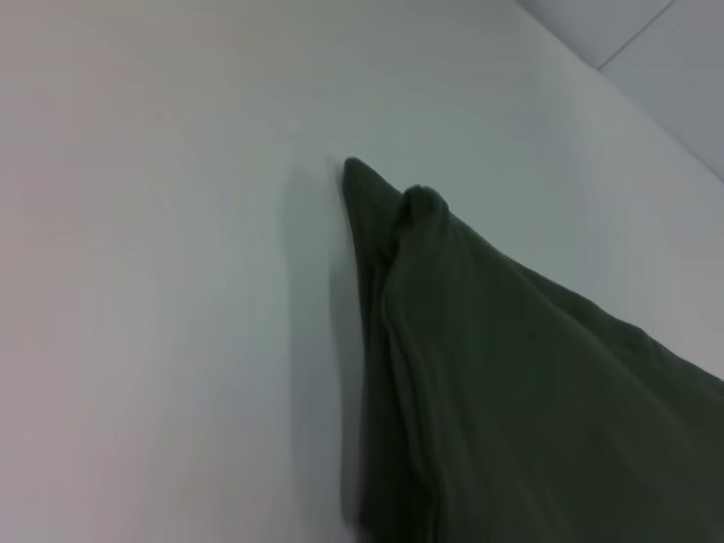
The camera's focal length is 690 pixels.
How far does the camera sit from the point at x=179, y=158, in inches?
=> 10.2 in
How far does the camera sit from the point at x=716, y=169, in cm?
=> 103.7 cm
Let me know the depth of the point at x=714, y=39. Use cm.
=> 87.8 cm
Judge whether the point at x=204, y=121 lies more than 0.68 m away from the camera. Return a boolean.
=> false
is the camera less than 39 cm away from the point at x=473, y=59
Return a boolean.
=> false
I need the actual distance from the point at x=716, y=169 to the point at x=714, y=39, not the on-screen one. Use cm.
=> 22.8 cm
